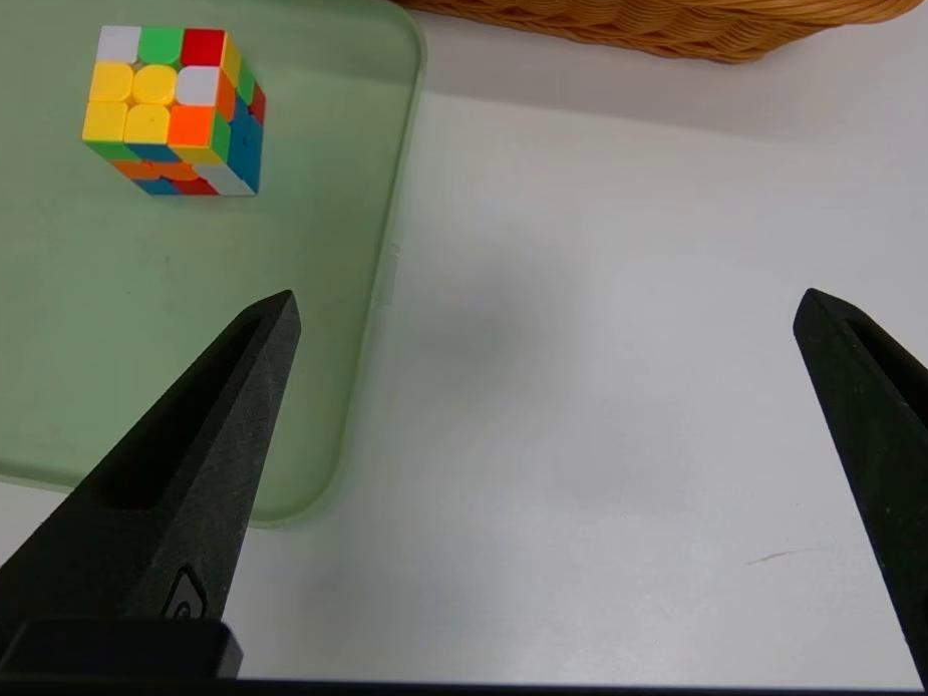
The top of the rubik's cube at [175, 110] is 6.0 cm above the table.
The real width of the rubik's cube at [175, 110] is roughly 7.6 cm.
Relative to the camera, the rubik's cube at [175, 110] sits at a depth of 27.4 cm.
